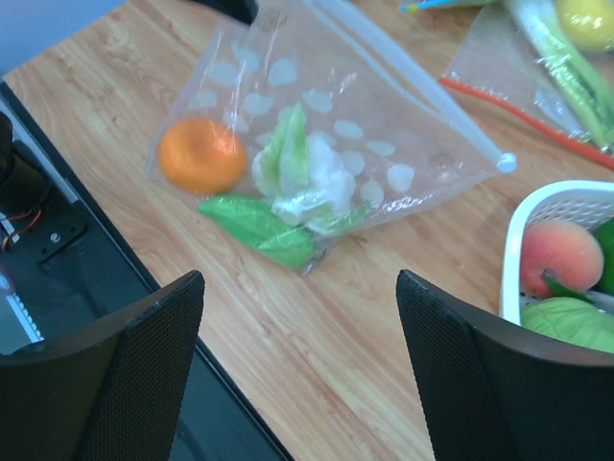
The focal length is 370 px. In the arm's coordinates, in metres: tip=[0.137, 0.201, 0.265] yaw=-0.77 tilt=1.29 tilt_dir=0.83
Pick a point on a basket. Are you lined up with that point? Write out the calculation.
Basket: pixel (582, 202)
Where the gripper would land if lowered vertically: (321, 351)
Offset right in the image ≈ 0.255 m
Offset up in the image ≈ 0.126 m
Image right, in the arm's axes = (cos(yaw), sin(yaw)) = (cos(-0.77), sin(-0.77)) = (0.718, -0.696)
Image up, in the arm's axes = (-sin(yaw), cos(yaw)) = (0.696, 0.718)
Move = offset right × image right + offset up × image up = 0.255 × (0.718, -0.696) + 0.126 × (0.696, 0.718) = (0.271, -0.087) m
Goal = tip + move = (0.137, 0.201) + (0.271, -0.087) = (0.408, 0.114) m
Distance to move = √(0.271² + (-0.087)²) = 0.285 m
Lined up (within 0.02 m)? 0.285 ≥ 0.02, so no
